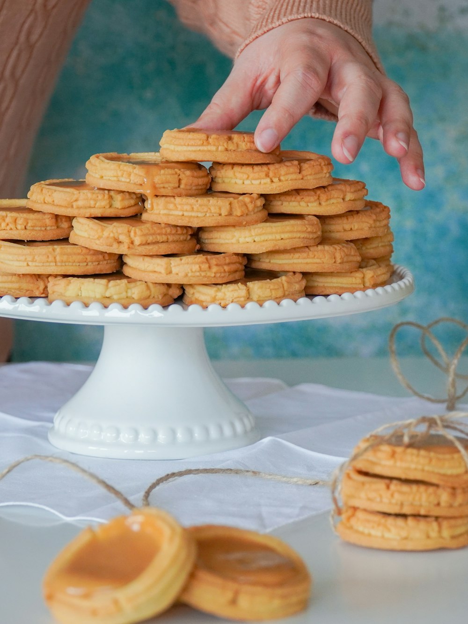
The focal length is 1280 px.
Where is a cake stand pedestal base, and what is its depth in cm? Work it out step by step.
Position in the image: (153, 400)
Edge pixels: (58, 411), (236, 398)
Size in the image = √((236 - 58)² + (411 - 398)²) = 178 px
True size ≈ 9.2 cm
Depth = focal length · true size / size in the image = 1280 · 9.2 / 178 = 66.2 cm
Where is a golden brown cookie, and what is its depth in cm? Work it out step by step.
Position in the image: (111, 290)
Edge pixels: (48, 288), (181, 294)
Size in the image = √((181 - 48)² + (294 - 288)²) = 133 px
True size ≈ 6.4 cm
Depth = focal length · true size / size in the image = 1280 · 6.4 / 133 = 61.6 cm
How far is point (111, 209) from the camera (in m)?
0.631
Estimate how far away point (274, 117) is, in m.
0.655
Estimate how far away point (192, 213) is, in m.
0.615
